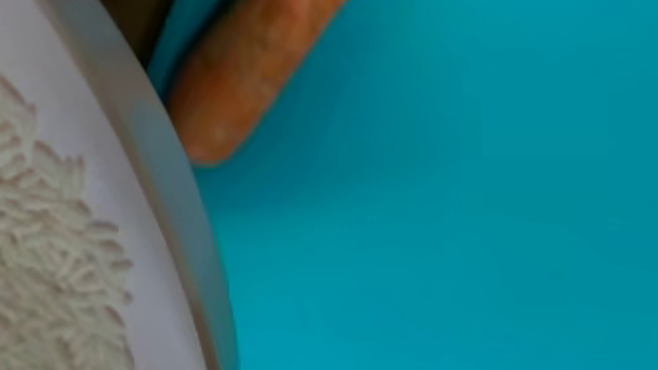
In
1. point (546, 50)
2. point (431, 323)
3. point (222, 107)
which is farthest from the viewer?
point (431, 323)

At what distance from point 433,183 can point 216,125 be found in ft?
0.255

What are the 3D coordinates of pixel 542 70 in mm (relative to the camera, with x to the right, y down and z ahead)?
(63, -34, 204)

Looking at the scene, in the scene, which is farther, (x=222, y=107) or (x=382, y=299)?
(x=382, y=299)

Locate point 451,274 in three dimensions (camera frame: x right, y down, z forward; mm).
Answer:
(42, 31, 233)

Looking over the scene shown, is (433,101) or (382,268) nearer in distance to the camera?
(433,101)

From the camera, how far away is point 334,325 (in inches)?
9.44

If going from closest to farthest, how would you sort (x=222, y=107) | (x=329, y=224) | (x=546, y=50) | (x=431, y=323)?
(x=222, y=107)
(x=546, y=50)
(x=329, y=224)
(x=431, y=323)

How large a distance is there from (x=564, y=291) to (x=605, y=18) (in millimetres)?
95

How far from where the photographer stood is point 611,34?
0.200 metres

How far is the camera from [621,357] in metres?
0.254

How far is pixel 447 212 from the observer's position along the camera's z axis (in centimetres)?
22.2

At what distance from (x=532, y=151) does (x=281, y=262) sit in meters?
0.090

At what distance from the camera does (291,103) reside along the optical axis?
202mm

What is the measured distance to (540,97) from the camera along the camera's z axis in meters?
0.207

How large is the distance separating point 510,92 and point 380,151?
4.3 centimetres

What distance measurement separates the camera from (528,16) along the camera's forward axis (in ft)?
0.643

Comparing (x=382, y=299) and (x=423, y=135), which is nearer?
(x=423, y=135)

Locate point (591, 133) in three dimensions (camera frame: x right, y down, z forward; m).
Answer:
(0.080, -0.016, 0.213)

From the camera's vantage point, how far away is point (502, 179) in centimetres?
21.8

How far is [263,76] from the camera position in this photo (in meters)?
0.173

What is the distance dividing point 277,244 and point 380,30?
0.261ft

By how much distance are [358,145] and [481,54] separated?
1.78 inches
